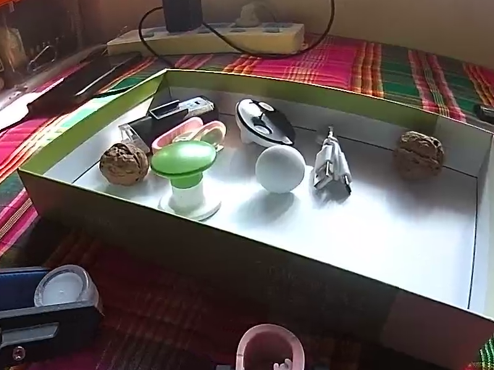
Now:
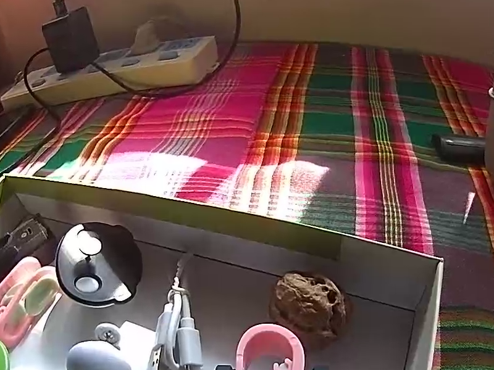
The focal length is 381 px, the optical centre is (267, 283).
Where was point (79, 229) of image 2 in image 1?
[250, 101]
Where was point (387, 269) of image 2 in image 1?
[464, 141]
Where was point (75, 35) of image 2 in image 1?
[190, 1]
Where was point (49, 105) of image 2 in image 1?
[157, 54]
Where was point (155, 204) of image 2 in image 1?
[313, 92]
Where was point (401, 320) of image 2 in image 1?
[470, 180]
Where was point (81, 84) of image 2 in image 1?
[194, 40]
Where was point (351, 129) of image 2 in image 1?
[417, 94]
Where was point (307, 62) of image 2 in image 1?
[376, 54]
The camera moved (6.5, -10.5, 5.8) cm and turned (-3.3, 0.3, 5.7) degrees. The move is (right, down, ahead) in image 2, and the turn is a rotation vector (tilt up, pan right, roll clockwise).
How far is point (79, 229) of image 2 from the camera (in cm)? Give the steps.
Same point in image 1: (250, 101)
Lens distortion: too large to triangulate
Depth by eye ≈ 16.5 cm
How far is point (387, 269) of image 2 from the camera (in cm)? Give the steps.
Same point in image 1: (464, 141)
Lens distortion: too large to triangulate
Depth by eye ≈ 13.7 cm
